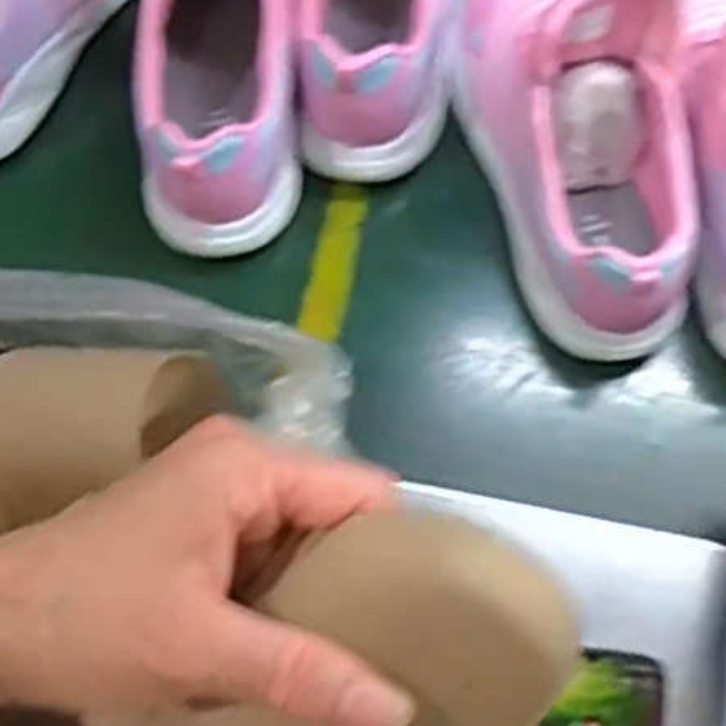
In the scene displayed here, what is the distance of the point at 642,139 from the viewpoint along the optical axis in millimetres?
613

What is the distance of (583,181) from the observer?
62.8 centimetres

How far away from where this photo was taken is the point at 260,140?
0.592 m

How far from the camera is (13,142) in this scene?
0.667 meters

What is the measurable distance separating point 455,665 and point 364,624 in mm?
24

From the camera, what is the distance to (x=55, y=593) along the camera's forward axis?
279 mm

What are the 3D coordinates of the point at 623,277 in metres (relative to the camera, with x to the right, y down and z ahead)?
(0.127, -0.041, 0.555)

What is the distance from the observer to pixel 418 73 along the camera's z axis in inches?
24.47

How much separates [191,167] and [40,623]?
0.336 m

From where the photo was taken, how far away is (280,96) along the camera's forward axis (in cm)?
60.8

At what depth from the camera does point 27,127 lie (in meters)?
0.669

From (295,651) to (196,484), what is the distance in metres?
0.047

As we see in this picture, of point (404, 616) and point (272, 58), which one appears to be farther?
point (272, 58)

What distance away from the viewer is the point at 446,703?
0.282 meters

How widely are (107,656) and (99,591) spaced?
16 mm

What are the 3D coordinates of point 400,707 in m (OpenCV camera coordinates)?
(0.009, 0.085, 0.280)

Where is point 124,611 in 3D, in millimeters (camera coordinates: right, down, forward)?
(-58, 61, 278)

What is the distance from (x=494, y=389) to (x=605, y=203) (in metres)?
0.121

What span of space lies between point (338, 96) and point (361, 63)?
0.84 inches
